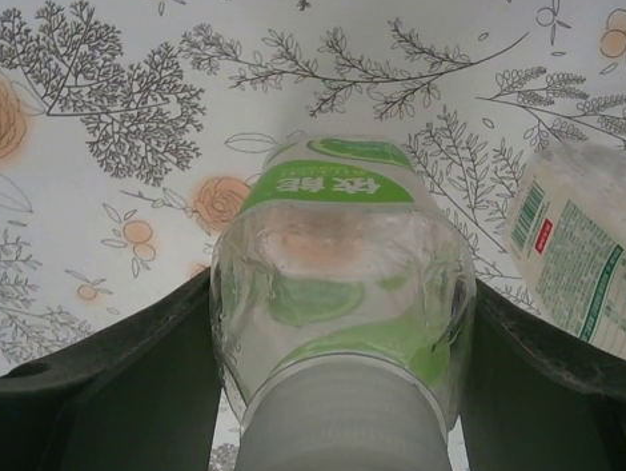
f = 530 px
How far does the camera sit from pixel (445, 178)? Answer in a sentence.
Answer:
Pixel (445, 178) sits about 21.6 cm away.
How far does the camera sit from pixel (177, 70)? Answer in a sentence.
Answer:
Pixel (177, 70) sits about 20.2 cm away.
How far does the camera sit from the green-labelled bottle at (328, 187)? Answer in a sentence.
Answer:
The green-labelled bottle at (328, 187) sits about 14.1 cm away.
